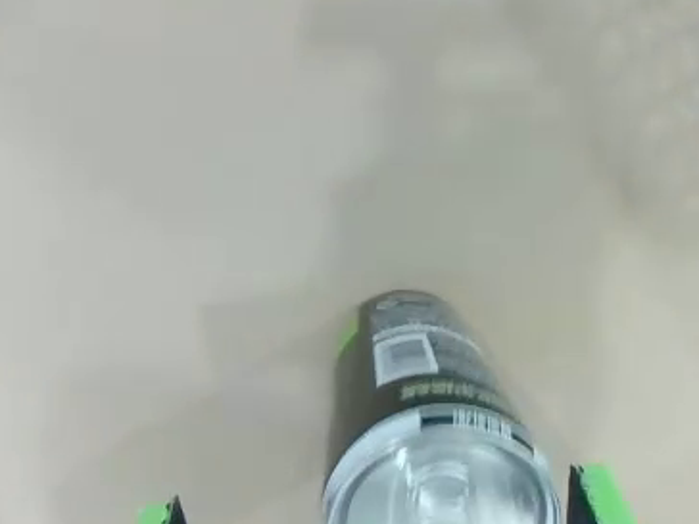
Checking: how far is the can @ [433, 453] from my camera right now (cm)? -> About 15cm from the camera.
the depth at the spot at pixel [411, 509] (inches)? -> It's about 6in away.
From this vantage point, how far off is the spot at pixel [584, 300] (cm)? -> 27cm, roughly.
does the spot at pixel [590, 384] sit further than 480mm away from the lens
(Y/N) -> N
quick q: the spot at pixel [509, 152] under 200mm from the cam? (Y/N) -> N
